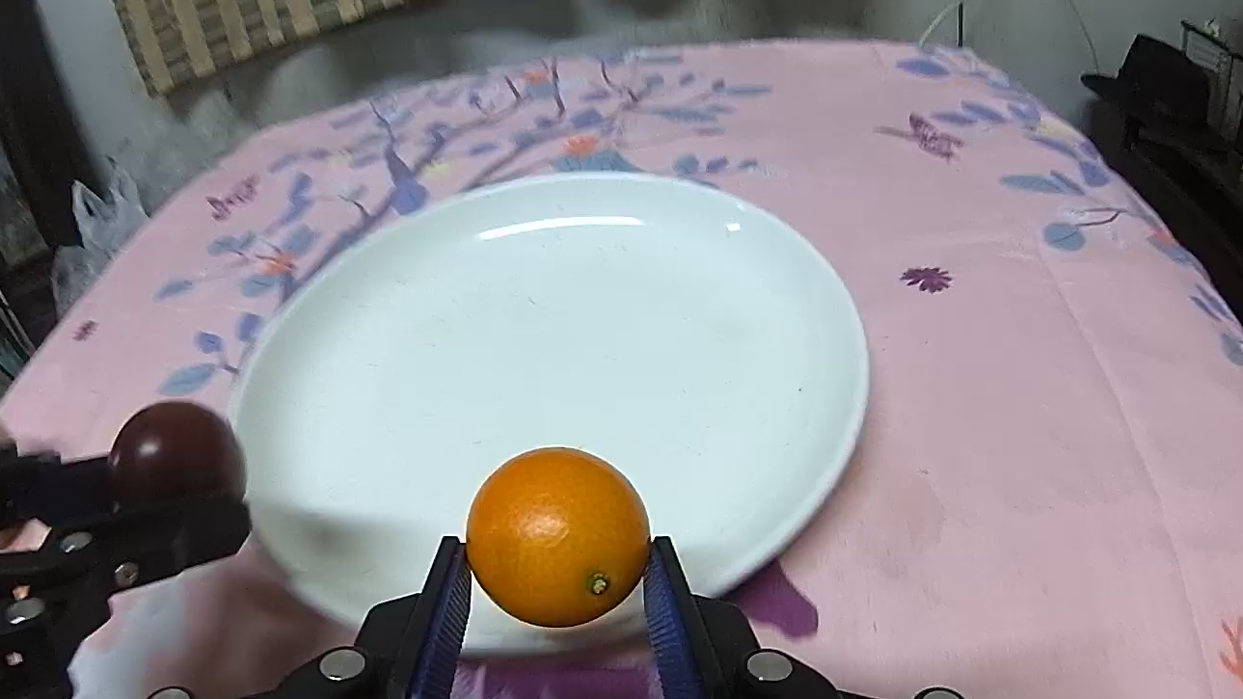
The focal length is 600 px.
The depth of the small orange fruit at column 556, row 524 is 4 inches.
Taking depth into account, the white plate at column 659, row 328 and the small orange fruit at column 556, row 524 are 7 inches apart.
